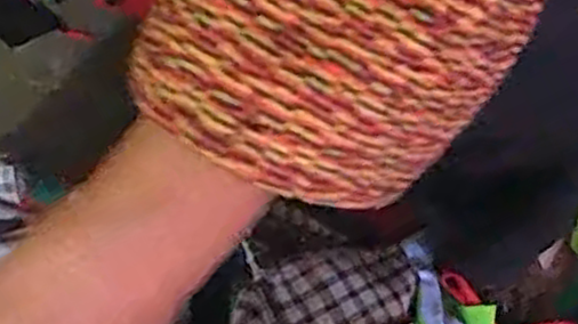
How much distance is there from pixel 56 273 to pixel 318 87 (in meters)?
0.074

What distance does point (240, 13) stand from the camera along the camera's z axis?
200mm

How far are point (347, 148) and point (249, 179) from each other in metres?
0.026

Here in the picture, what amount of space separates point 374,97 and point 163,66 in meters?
0.051

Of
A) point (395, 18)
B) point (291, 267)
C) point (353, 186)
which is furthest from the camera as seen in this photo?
point (291, 267)

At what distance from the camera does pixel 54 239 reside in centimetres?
20.4

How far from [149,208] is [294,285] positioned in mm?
363

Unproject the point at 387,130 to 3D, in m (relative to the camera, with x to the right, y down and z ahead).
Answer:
(0.025, -0.008, 0.210)

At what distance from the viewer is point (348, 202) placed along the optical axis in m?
0.226

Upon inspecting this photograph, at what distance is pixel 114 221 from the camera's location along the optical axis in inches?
7.96

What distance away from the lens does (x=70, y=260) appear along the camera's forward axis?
0.664 feet

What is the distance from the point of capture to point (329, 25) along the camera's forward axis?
0.651 feet

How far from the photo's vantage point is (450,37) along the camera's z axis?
0.200 metres

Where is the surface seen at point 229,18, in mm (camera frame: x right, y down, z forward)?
(-14, -33, 200)

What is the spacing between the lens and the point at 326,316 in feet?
1.807

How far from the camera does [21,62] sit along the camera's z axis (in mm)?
756

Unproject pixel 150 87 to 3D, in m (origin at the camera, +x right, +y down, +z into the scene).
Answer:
(-0.033, -0.018, 0.209)

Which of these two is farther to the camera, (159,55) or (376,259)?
(376,259)

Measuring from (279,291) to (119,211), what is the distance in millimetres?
356

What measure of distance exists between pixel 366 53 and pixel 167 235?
63mm

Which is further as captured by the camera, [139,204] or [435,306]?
[435,306]

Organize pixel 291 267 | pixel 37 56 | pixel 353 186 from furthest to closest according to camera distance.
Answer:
pixel 37 56 → pixel 291 267 → pixel 353 186

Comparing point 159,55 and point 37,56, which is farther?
point 37,56
